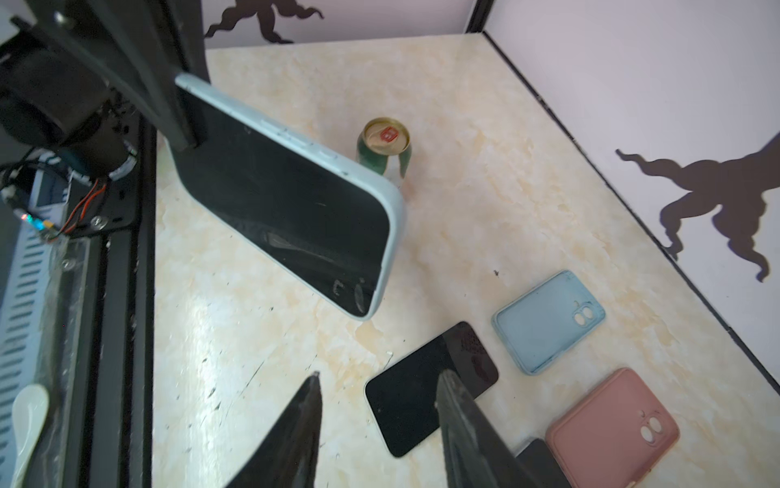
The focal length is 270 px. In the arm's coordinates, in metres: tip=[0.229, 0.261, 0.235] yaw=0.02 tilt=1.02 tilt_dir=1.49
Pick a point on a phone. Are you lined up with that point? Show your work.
Phone: pixel (402, 390)
Going straight down, the gripper lands at: (342, 401)
Error right in the image ~ 0.062 m
Error up in the image ~ 0.008 m
Image right, in the arm's axes = (cos(yaw), sin(yaw)) = (cos(0.02), sin(0.02)) = (1.000, 0.020)
Image up, in the arm's axes = (-sin(yaw), cos(yaw)) = (-0.020, 1.000)
Move = error right * image right + error up * image up = 0.062 * (1.000, 0.020) + 0.008 * (-0.020, 1.000) = (0.062, 0.009) m
Target = tip + move = (0.229, 0.261) + (0.062, 0.009) = (0.291, 0.270) m
Length of the move = sqrt(0.062**2 + 0.009**2) = 0.063 m
Lined up (within 0.02 m)? 0.063 >= 0.02, so no
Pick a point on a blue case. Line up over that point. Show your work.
Blue case: pixel (545, 321)
Going straight down, the gripper lands at: (342, 401)
Error right in the image ~ 0.257 m
Error up in the image ~ 0.081 m
Image right, in the arm's axes = (cos(yaw), sin(yaw)) = (cos(0.02), sin(0.02)) = (1.000, 0.020)
Image up, in the arm's axes = (-sin(yaw), cos(yaw)) = (-0.020, 1.000)
Move = error right * image right + error up * image up = 0.257 * (1.000, 0.020) + 0.081 * (-0.020, 1.000) = (0.255, 0.086) m
Target = tip + move = (0.229, 0.261) + (0.255, 0.086) = (0.484, 0.347) m
Length of the move = sqrt(0.255**2 + 0.086**2) = 0.269 m
Lined up before moving (within 0.02 m)? 0.269 >= 0.02, so no
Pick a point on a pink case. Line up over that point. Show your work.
Pink case: pixel (602, 451)
Going straight down, the gripper lands at: (342, 401)
Error right in the image ~ 0.280 m
Error up in the image ~ -0.047 m
Image right, in the arm's axes = (cos(yaw), sin(yaw)) = (cos(0.02), sin(0.02)) = (1.000, 0.020)
Image up, in the arm's axes = (-sin(yaw), cos(yaw)) = (-0.020, 1.000)
Move = error right * image right + error up * image up = 0.280 * (1.000, 0.020) + (-0.047) * (-0.020, 1.000) = (0.281, -0.041) m
Target = tip + move = (0.229, 0.261) + (0.281, -0.041) = (0.510, 0.220) m
Length of the move = sqrt(0.281**2 + (-0.041)**2) = 0.284 m
Lined up before moving (within 0.02 m)? 0.284 >= 0.02, so no
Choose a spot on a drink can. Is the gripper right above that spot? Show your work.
Drink can: pixel (383, 141)
Going straight down, the gripper lands at: (342, 401)
Error right in the image ~ 0.026 m
Error up in the image ~ 0.232 m
Image right, in the arm's axes = (cos(yaw), sin(yaw)) = (cos(0.02), sin(0.02)) = (1.000, 0.020)
Image up, in the arm's axes = (-sin(yaw), cos(yaw)) = (-0.020, 1.000)
Move = error right * image right + error up * image up = 0.026 * (1.000, 0.020) + 0.232 * (-0.020, 1.000) = (0.021, 0.233) m
Target = tip + move = (0.229, 0.261) + (0.021, 0.233) = (0.250, 0.494) m
Length of the move = sqrt(0.021**2 + 0.233**2) = 0.234 m
Lined up (within 0.02 m)? 0.234 >= 0.02, so no
